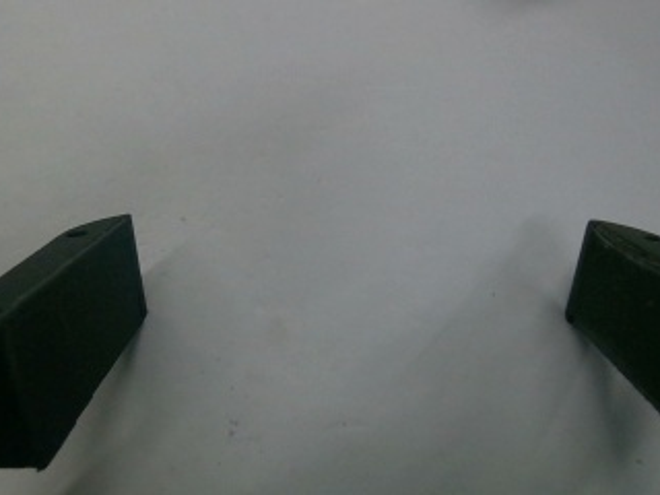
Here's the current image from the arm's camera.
* **the spot at x=201, y=436 depth (from camera):** 8.6 cm
* **the spot at x=568, y=252 depth (from camera):** 10.5 cm
* **the spot at x=273, y=81 depth (from camera):** 12.5 cm
* **the spot at x=417, y=436 depth (from camera):** 8.7 cm
* **the spot at x=279, y=384 depth (from camera):** 9.0 cm
* **the spot at x=442, y=180 depth (from camera):** 11.3 cm
